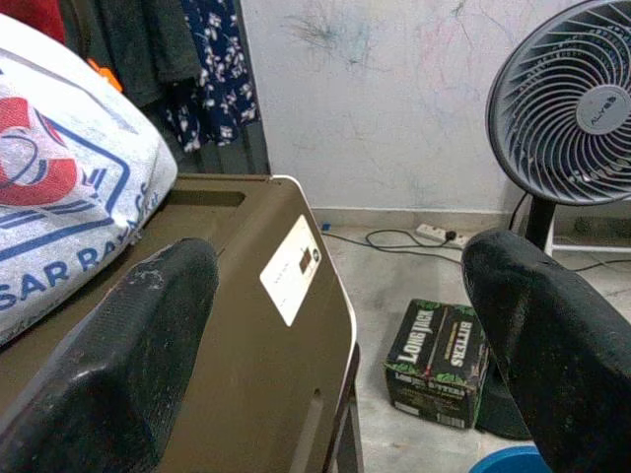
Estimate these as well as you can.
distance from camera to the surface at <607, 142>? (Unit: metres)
0.531m
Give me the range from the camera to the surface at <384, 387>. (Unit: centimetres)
98.1cm
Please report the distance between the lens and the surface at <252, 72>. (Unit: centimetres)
136.4cm
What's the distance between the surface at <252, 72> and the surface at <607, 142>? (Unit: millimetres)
1120mm
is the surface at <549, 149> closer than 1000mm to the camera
yes
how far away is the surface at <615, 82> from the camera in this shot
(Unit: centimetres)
50.6cm
